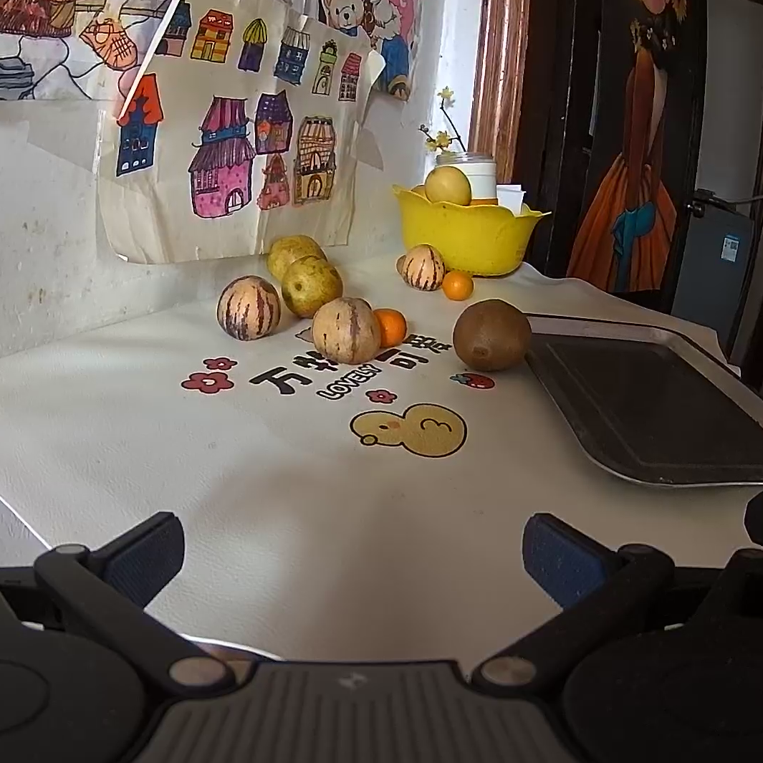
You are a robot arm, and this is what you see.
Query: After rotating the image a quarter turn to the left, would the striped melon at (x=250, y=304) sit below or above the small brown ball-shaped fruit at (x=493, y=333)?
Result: below
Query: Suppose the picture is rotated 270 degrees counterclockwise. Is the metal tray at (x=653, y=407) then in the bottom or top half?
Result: bottom
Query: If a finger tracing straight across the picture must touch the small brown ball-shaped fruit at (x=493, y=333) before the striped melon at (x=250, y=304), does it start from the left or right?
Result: right
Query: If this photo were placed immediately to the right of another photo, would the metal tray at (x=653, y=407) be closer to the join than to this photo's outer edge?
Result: no
